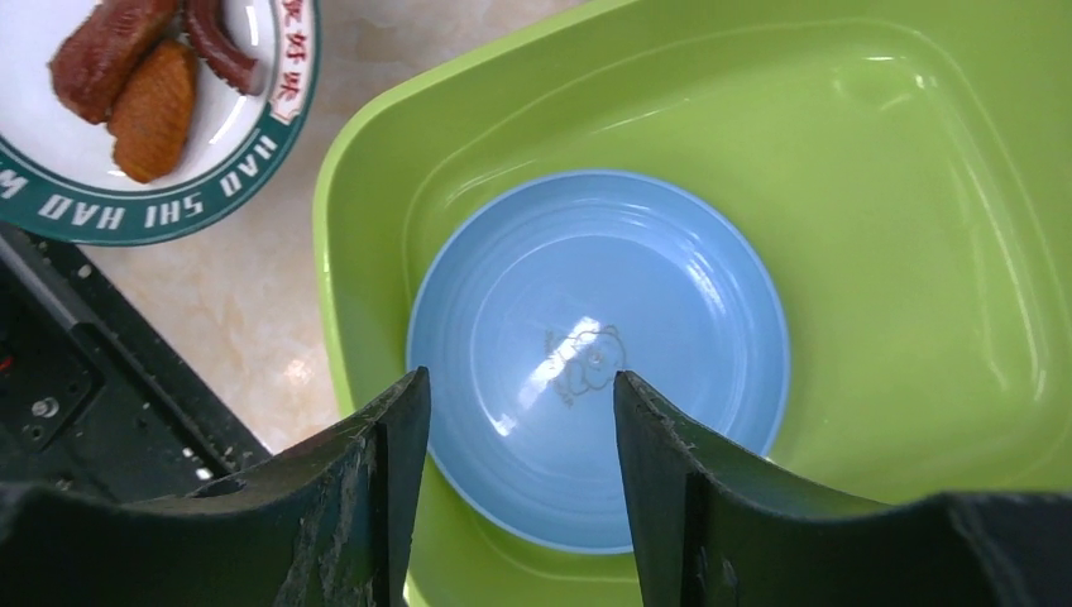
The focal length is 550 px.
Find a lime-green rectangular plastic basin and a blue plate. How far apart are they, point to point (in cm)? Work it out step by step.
Lime-green rectangular plastic basin: pixel (857, 119), depth ≈ 30.0 cm
Blue plate: pixel (597, 278), depth ≈ 31.7 cm
Difference in the image plane ≈ 16.7 cm
Depth difference = 31.7 − 30.0 = 1.7 cm
Straight-line distance = √(difference in the image plane² + depth difference²) = √(16.7² + 1.7²) = 16.8 cm
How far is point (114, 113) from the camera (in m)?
0.25
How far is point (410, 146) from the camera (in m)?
0.29
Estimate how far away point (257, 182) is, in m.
0.26
